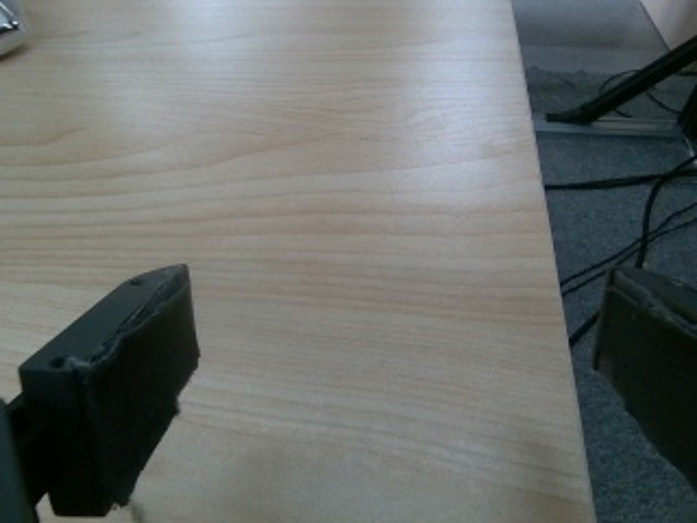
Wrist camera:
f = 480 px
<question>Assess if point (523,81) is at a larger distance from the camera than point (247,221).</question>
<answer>Yes</answer>
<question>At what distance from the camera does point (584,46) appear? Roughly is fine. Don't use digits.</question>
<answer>Sixty-three inches</answer>
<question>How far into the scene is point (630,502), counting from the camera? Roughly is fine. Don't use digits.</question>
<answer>Twenty-seven inches</answer>
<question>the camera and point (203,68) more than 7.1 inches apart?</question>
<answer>Yes</answer>
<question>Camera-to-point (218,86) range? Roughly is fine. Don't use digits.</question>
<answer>Nine inches</answer>
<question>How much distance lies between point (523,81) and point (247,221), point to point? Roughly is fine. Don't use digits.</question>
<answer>Six inches</answer>
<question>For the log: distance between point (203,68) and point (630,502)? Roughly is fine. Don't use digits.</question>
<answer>Thirty-two inches</answer>
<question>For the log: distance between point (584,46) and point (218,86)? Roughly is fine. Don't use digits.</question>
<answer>Sixty-nine inches</answer>
